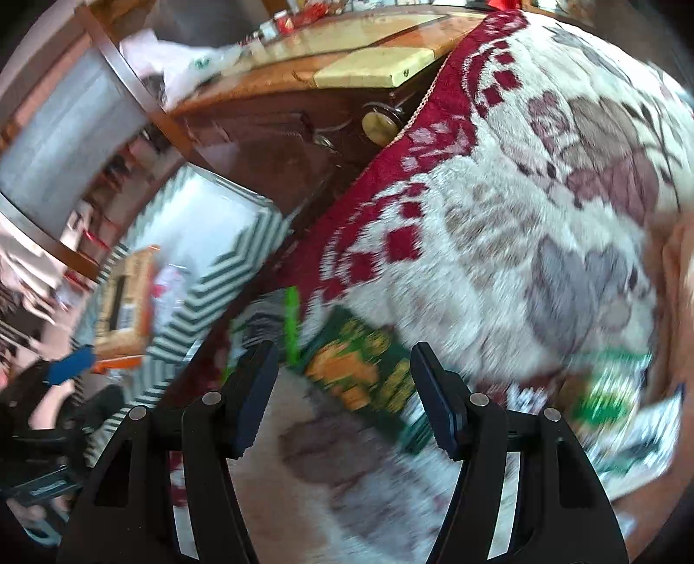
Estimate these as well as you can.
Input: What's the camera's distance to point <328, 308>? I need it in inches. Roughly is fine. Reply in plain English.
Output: The depth is 7 inches.
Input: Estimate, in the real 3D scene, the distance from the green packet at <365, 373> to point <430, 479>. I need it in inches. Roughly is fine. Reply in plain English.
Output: Around 3 inches, point to point.
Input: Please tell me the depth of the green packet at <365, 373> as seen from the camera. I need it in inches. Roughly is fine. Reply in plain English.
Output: Close to 6 inches.
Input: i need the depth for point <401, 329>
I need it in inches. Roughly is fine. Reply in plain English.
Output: That's 6 inches.
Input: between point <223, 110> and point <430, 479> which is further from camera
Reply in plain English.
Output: Point <223, 110> is the more distant one.
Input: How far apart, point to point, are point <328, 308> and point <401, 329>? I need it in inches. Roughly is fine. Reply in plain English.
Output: I get 2 inches.
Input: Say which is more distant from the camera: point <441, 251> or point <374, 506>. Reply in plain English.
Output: Point <441, 251> is the farther one.
